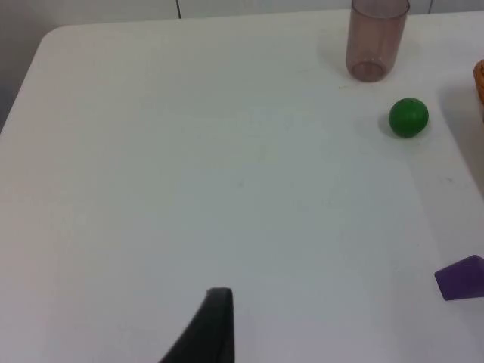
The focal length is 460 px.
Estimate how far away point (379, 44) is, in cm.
57.2
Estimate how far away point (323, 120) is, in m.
0.580
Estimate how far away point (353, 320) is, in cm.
40.7
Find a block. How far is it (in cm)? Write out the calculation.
Location: (461, 277)
Edges: (458, 262), (462, 299)
Size in pixels = √((462 - 458)² + (299 - 262)²) = 37 px
Actual size ≈ 3.2 cm
Distance from the camera = focal length × actual size / size in pixels = 460 × 3.2 / 37 = 39.8 cm
